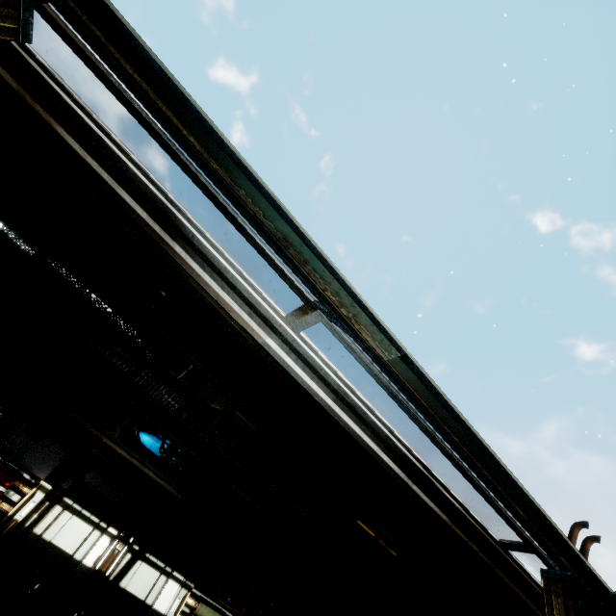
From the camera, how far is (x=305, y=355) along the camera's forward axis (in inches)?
114

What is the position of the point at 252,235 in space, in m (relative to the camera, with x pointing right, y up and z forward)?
(-0.40, 0.52, 2.21)

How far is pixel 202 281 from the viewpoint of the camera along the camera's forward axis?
9.34 ft

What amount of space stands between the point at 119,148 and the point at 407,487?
14.4 feet

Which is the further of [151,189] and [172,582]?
[172,582]

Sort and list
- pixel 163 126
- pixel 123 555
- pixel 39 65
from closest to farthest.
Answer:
pixel 163 126
pixel 39 65
pixel 123 555

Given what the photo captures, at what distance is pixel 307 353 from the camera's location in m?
2.86

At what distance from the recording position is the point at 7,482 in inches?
232

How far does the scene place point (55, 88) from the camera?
220 centimetres

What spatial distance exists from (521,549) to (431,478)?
135cm

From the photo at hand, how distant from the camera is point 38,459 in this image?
6.22 meters

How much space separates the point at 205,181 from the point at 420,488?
379cm

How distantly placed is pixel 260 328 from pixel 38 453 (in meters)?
6.63

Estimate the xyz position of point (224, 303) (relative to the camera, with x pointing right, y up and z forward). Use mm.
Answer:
(-787, 41, 2912)

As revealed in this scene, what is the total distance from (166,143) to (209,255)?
85 cm

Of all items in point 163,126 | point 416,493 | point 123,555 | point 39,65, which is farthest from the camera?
point 123,555

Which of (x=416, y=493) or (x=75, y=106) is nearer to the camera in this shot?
(x=75, y=106)

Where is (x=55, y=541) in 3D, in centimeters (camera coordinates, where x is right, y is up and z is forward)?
(-490, -453, 598)

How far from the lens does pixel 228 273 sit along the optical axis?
2641 millimetres

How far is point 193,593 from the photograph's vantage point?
709cm

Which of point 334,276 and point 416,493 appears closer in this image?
point 334,276

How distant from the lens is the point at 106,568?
6.15 metres

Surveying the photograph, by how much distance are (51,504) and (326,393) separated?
22.4 feet
